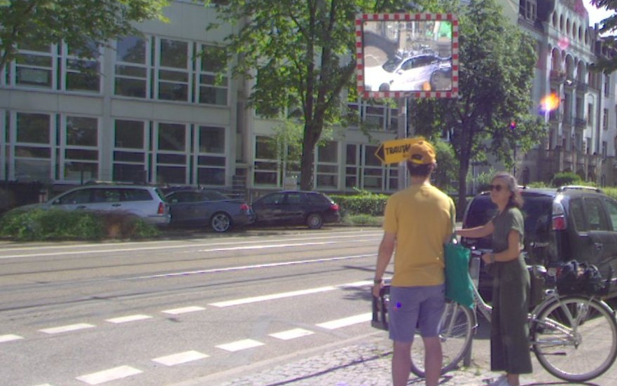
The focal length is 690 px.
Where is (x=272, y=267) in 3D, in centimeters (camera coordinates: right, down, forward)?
(-61, 137, 1338)

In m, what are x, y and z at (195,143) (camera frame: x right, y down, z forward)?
(-5.08, -2.20, 34.21)

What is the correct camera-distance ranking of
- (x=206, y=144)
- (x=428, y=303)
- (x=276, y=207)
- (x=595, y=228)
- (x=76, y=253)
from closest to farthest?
(x=428, y=303), (x=595, y=228), (x=76, y=253), (x=276, y=207), (x=206, y=144)

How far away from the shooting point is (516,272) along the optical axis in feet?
16.3

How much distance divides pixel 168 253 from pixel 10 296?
586 cm

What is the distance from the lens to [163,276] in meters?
12.0

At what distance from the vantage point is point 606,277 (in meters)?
5.01

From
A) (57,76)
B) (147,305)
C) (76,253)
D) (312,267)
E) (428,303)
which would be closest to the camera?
(428,303)

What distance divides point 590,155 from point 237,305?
60.4 metres

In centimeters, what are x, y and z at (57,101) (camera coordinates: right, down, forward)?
(-1037, -373, 3219)

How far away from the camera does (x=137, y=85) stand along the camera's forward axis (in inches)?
1484

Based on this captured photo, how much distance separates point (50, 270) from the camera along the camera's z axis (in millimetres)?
12656

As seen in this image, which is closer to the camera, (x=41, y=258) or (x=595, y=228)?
(x=595, y=228)

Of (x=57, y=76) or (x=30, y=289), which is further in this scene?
(x=57, y=76)

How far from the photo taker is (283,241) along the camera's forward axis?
20.2m

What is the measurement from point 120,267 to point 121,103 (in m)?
21.2

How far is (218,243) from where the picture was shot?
1887cm

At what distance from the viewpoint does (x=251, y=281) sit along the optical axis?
1139cm

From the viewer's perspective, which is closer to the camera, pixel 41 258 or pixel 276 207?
pixel 41 258

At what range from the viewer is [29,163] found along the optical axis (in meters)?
32.0

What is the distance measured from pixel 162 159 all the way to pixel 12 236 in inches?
587

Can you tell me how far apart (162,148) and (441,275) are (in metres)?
33.7

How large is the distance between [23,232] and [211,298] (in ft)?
36.1
